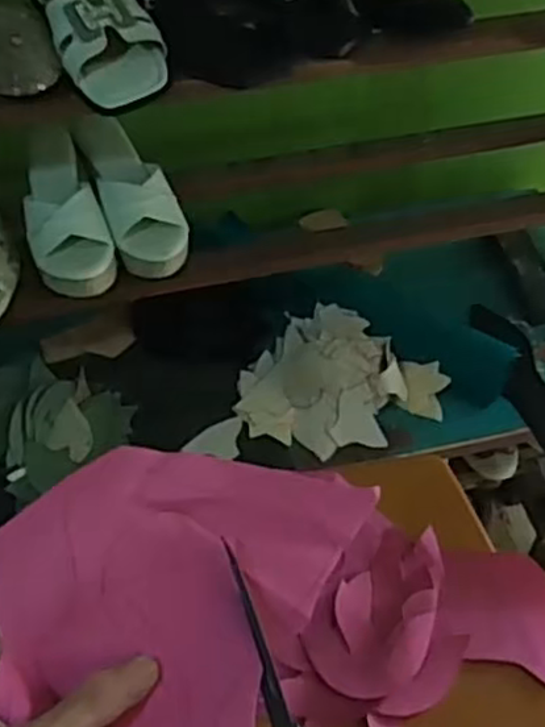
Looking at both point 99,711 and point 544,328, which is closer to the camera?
point 99,711

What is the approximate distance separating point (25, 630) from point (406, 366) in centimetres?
78.7

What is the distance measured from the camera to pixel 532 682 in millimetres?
772

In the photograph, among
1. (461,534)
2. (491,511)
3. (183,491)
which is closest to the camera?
(183,491)

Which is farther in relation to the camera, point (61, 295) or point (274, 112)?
point (274, 112)

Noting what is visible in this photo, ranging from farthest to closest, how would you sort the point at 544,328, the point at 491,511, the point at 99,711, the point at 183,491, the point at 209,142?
the point at 491,511
the point at 544,328
the point at 209,142
the point at 183,491
the point at 99,711

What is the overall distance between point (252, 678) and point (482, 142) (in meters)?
0.87

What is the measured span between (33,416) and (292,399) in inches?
12.56

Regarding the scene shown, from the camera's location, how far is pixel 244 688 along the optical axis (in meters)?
0.38

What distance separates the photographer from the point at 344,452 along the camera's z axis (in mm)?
1063

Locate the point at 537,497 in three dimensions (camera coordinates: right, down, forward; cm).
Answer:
(47.2, 23.8, 149.3)

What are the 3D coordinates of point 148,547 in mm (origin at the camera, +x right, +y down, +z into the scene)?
(-59, 87, 402)

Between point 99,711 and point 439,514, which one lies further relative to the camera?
point 439,514

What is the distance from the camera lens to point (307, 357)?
3.540 feet

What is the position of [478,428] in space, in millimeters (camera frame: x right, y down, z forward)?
(274, 86, 1116)

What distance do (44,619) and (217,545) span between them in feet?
0.28

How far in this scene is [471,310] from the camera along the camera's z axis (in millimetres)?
1199

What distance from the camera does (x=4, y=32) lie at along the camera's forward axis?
71.5 cm

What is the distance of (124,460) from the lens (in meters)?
0.41

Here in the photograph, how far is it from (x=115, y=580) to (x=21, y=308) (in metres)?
0.56

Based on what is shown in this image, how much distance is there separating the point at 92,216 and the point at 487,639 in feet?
1.91

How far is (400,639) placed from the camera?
2.573 ft

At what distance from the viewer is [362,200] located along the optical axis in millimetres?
1371
